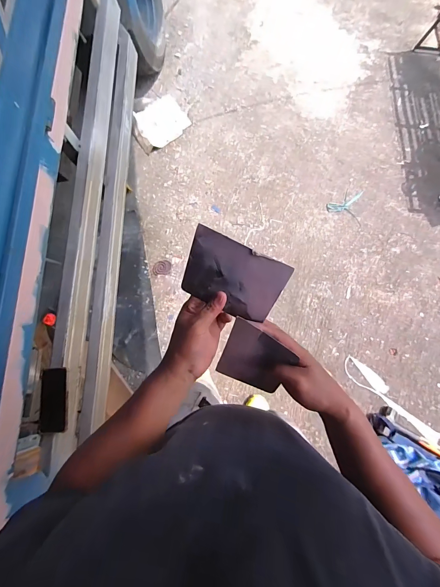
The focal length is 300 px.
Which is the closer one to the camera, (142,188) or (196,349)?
(196,349)

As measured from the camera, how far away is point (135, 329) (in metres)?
1.670

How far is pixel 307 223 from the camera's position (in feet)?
5.604

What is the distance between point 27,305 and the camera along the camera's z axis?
71.6 centimetres

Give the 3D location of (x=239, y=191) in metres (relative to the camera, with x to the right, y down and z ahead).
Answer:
(0.114, -0.604, 1.787)

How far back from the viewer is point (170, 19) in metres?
2.133

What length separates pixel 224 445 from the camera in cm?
36.6

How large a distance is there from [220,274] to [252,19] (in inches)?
97.04

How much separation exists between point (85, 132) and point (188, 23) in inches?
68.43

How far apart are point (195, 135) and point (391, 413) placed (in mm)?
1898

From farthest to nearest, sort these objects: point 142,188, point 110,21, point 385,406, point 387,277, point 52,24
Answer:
point 142,188
point 387,277
point 385,406
point 110,21
point 52,24

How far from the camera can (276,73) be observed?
6.527 feet

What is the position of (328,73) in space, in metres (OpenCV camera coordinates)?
(0.704, -1.432, 1.960)

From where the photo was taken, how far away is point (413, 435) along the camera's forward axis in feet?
4.624

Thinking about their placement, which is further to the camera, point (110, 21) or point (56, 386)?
point (110, 21)

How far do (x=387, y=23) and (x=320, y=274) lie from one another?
74.31 inches

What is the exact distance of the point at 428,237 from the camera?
1722 mm

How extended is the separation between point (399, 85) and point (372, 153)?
55.0 centimetres

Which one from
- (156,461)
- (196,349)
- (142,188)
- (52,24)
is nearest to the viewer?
(156,461)

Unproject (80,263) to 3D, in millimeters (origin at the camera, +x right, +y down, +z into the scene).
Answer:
(-441, -96, 954)

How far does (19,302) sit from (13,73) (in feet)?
1.678

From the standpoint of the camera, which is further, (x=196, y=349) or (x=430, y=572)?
(x=196, y=349)

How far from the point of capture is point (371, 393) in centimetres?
146.7
